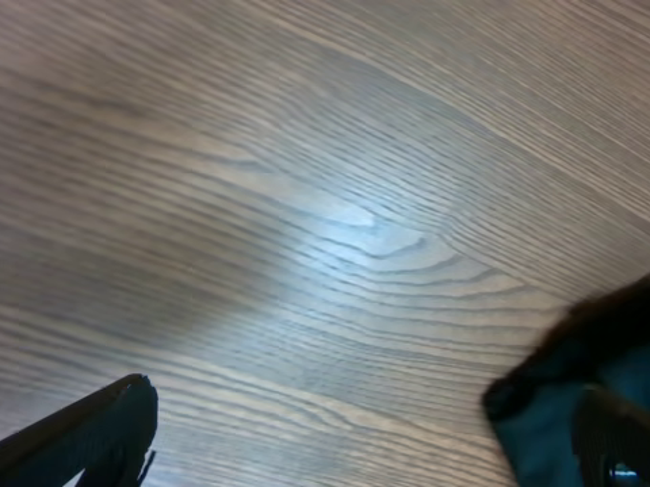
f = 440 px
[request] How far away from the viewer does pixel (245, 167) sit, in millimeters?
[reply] Close to 265 millimeters.
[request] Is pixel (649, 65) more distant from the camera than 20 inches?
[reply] No.
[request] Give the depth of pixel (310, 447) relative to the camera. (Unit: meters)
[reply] Roughly 0.29 meters from the viewpoint.
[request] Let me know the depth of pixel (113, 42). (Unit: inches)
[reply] Somewhere near 10 inches.
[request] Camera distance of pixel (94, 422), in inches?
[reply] Roughly 3 inches from the viewpoint.
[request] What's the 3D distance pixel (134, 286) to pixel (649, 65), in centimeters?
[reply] 41 centimeters or so.
